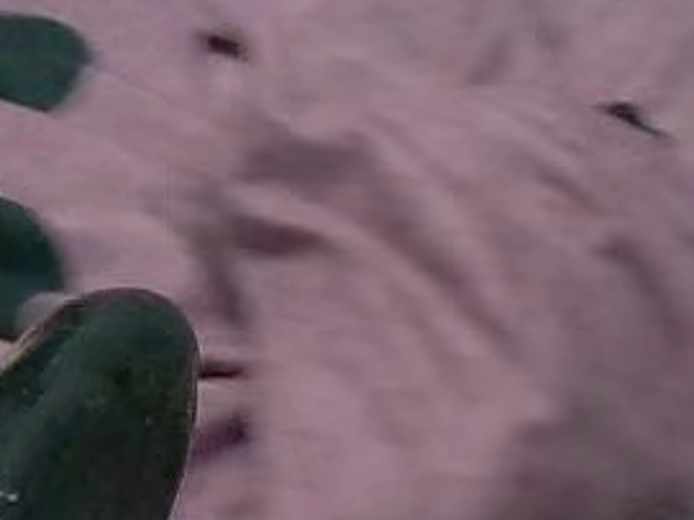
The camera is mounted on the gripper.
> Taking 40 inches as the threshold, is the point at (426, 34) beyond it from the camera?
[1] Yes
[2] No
[2] No
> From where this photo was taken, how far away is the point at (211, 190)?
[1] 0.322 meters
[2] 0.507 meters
[1] 0.322 meters
